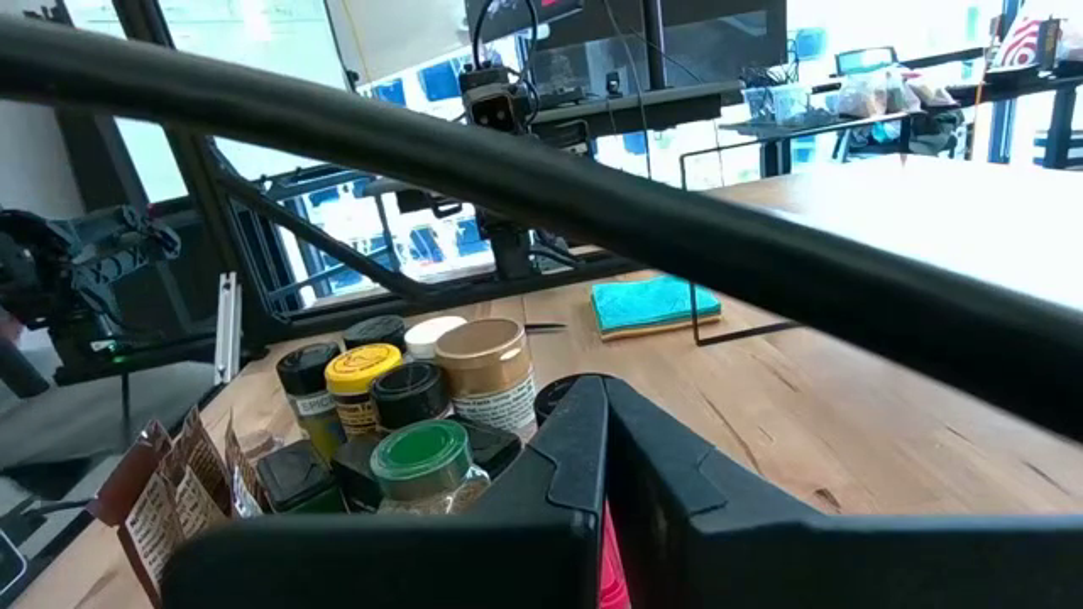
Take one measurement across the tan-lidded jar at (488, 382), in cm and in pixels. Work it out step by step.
Real span ≈ 5.4 cm
Edge pixels: (451, 390), (532, 374)
Apparent span = √((532 − 451)² + (390 − 374)²) = 83 px
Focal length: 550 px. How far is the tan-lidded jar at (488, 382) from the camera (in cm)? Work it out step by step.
Depth = focal length × real span / apparent span = 550 × 5.4 / 83 = 35.8 cm
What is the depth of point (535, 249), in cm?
79.4
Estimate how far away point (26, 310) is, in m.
0.706
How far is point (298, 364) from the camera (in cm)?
37.6
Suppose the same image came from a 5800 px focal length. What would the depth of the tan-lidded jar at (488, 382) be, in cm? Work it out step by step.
Depth = focal length × real span / apparent span = 5800 × 5.4 / 83 = 377.3 cm
